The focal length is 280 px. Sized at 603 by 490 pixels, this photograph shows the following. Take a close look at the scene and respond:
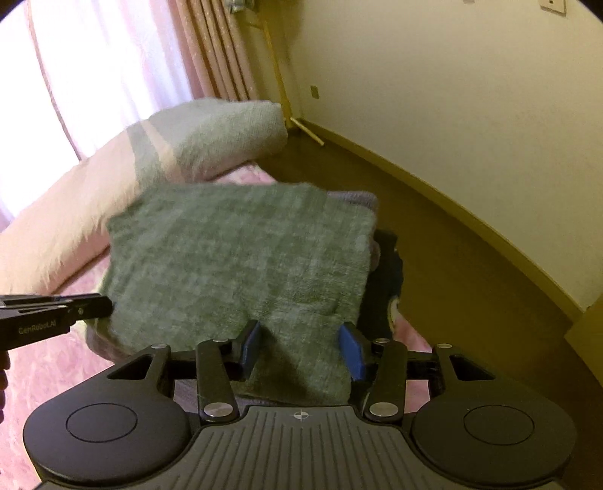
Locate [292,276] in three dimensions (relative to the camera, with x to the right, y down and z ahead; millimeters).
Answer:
(-6, 14, 196)

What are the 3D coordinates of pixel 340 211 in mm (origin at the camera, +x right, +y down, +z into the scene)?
(35, -39, 238)

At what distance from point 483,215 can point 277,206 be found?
1.161 metres

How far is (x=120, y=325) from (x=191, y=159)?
513mm

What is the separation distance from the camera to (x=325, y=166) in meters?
1.680

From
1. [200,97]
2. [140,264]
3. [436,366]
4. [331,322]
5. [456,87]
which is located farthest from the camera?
[200,97]

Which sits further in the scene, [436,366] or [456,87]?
[456,87]

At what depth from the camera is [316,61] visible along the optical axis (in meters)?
1.498

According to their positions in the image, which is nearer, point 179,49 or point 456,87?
point 456,87

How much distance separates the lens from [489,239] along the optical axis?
104.6cm

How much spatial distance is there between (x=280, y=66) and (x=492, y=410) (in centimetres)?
229.1

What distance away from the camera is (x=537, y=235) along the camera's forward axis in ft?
2.656

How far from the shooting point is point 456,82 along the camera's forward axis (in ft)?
2.660

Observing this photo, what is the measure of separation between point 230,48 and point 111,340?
75.94 inches

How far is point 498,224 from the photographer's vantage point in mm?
989

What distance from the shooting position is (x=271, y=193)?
261 mm

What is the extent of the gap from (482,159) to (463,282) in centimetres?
50.4

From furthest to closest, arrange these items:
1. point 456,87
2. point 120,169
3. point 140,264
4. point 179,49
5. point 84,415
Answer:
point 179,49 → point 456,87 → point 120,169 → point 140,264 → point 84,415

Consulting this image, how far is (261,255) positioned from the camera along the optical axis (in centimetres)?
21.4

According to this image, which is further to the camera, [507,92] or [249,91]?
[249,91]

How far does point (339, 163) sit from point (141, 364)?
5.759 ft

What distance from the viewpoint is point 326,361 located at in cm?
14.1

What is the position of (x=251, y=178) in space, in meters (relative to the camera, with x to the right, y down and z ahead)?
(-0.112, -0.180, 0.626)
